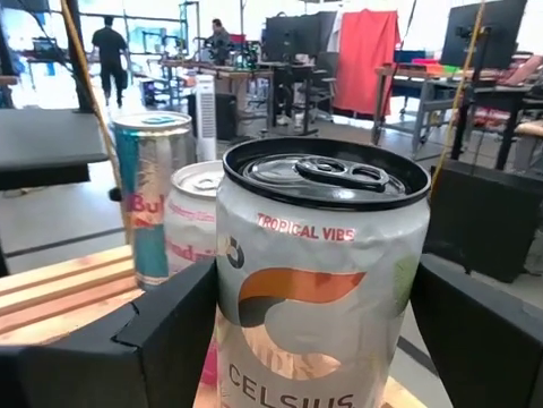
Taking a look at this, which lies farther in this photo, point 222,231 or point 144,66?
point 144,66

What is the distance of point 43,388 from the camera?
40 millimetres

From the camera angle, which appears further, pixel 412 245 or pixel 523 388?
pixel 412 245

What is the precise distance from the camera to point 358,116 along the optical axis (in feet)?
17.361

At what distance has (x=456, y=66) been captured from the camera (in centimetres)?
267.4

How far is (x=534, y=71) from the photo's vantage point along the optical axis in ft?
8.224

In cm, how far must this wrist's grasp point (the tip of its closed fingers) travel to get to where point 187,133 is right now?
18.8

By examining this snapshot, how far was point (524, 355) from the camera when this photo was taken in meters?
0.061

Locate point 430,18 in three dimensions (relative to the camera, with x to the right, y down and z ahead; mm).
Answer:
(1924, -2234, 4350)

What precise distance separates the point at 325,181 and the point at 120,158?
0.664ft

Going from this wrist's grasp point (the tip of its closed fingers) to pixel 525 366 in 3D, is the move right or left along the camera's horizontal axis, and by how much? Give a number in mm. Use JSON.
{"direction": "right", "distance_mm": 29}

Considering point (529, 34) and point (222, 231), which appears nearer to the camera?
point (222, 231)

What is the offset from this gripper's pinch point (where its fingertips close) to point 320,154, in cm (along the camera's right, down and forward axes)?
(0.1, -3.4, 0.5)

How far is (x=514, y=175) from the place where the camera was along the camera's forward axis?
209.2cm

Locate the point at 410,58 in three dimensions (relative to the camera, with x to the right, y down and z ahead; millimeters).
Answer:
(1703, -1782, 4432)

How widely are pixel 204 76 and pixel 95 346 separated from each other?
11.771 feet

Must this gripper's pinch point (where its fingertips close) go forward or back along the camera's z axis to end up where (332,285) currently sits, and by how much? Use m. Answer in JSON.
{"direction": "back", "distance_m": 0.026}

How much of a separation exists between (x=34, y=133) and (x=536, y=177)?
8.132 feet

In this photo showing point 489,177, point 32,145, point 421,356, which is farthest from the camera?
point 489,177

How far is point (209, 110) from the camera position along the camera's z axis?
3.528 meters

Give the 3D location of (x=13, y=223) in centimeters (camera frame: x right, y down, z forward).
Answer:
(-170.0, 13.1, 245.6)

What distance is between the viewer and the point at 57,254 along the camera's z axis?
6.975ft

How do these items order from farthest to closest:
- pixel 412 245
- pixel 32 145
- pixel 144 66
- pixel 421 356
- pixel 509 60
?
pixel 144 66 > pixel 509 60 > pixel 421 356 > pixel 32 145 > pixel 412 245

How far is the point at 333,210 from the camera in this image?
0.259 ft

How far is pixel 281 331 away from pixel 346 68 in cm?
551.3

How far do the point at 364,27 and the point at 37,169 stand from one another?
492.0 centimetres

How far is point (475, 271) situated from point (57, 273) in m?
2.348
